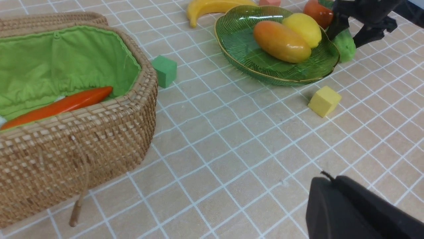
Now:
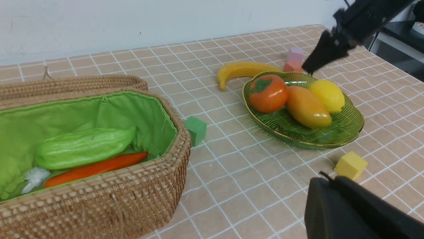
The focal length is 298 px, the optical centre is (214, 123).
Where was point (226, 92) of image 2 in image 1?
[197, 30]
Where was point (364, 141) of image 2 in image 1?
[339, 76]
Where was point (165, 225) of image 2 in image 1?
[137, 167]
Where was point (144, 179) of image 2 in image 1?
[106, 119]
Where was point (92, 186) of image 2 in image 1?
[48, 128]
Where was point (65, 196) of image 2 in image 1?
[17, 140]
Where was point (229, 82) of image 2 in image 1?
[200, 18]
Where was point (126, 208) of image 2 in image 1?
[90, 150]
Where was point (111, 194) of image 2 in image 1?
[70, 135]
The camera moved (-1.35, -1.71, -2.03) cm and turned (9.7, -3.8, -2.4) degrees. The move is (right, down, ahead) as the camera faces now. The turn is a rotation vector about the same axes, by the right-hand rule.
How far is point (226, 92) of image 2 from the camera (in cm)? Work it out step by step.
Match in image 1: (197, 30)
Lens distortion: small
With the camera's turn undone = (197, 30) rotated by (-9.7, 3.8, 2.4) degrees = (220, 83)
Disparity in y = 83 - 92 = -9 px, too small to triangulate
Estimated depth ≈ 67.9 cm
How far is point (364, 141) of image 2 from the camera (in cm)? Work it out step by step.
Match in image 1: (339, 76)
Lens distortion: small
With the camera's turn undone = (339, 76) rotated by (-9.7, 3.8, 2.4) degrees = (362, 132)
Disparity in y = 132 - 141 = -9 px, too small to triangulate
Estimated depth ≈ 60.8 cm
